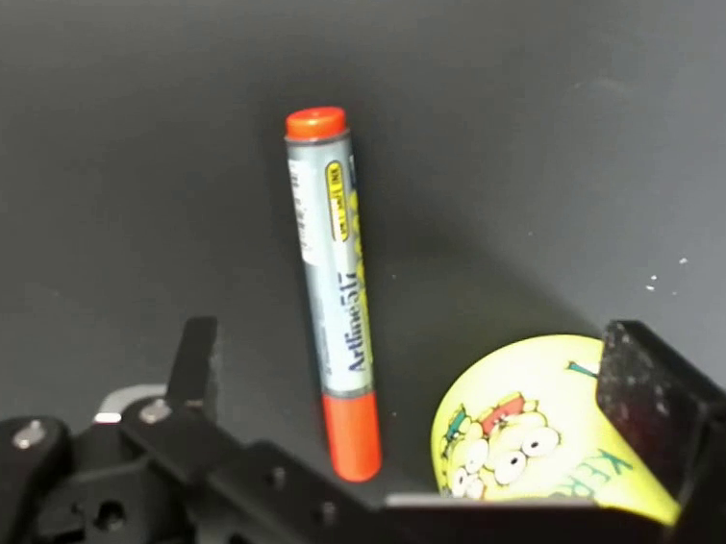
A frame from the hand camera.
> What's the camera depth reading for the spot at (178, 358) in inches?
5.1
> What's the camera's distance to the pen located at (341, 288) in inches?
8.6
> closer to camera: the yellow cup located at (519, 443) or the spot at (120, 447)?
spot at (120, 447)
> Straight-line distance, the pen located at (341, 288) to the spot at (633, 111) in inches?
4.1
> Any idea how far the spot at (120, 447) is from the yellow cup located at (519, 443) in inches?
5.2
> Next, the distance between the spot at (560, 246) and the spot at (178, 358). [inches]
5.8
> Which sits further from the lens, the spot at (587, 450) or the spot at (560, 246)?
spot at (560, 246)
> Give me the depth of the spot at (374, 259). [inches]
9.3
